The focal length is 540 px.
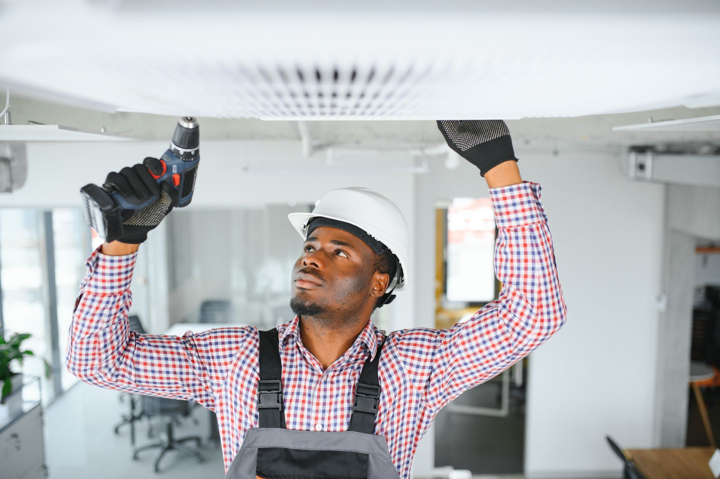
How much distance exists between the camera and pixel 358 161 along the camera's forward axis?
4.62m

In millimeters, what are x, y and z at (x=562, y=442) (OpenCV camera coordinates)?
(2009, 2014, 5305)

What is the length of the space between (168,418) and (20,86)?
4.62m

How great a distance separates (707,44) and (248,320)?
4744mm

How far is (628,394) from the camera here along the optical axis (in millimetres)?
5297

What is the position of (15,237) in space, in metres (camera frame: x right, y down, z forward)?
(-2.92, -0.02, 4.54)

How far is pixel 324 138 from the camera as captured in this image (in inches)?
150

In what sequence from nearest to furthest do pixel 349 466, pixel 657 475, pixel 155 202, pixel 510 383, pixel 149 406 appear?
pixel 155 202 < pixel 349 466 < pixel 657 475 < pixel 149 406 < pixel 510 383

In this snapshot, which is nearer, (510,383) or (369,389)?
(369,389)

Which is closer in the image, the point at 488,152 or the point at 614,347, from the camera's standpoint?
the point at 488,152

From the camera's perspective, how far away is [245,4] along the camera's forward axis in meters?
0.36

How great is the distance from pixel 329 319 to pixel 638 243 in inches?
183

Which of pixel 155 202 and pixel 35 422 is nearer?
pixel 155 202

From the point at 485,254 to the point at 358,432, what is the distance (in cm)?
559

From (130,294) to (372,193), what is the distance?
26.9 inches

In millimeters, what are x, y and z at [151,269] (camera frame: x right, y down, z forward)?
(-1850, 270, 4754)

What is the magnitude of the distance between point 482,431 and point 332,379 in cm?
518

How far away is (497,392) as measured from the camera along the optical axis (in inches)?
276

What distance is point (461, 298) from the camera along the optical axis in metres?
6.86

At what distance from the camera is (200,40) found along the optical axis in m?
0.40

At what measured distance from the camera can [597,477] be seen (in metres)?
5.30

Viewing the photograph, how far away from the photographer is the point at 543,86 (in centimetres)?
58

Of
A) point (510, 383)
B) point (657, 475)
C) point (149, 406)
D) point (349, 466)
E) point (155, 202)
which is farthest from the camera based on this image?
point (510, 383)
